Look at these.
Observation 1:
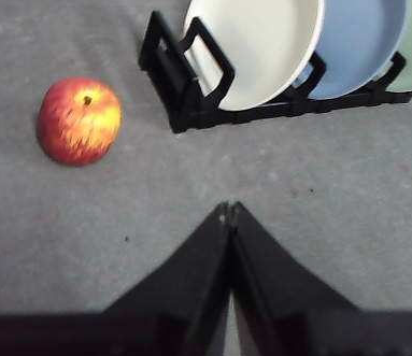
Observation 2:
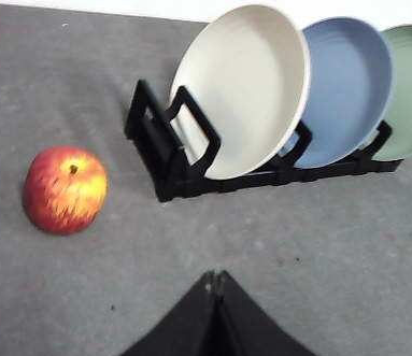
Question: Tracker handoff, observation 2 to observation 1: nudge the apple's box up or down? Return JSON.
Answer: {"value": "up"}

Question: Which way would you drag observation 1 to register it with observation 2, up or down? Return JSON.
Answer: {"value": "down"}

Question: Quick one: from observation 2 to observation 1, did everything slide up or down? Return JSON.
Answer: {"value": "up"}

